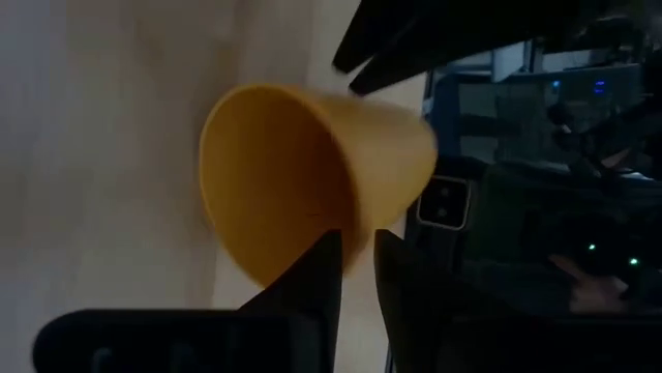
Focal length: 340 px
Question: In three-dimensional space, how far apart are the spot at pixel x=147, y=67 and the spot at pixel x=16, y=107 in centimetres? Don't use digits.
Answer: Four centimetres

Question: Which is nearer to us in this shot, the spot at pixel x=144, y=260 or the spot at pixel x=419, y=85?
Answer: The spot at pixel x=144, y=260

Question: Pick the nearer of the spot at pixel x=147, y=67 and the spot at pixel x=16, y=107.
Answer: The spot at pixel x=16, y=107

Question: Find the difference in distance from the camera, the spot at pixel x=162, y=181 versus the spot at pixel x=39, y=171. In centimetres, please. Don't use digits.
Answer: Three centimetres

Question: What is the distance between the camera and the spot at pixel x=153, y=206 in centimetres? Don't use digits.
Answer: Fourteen centimetres

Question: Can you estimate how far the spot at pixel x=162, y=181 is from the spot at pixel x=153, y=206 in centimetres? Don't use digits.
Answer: One centimetre

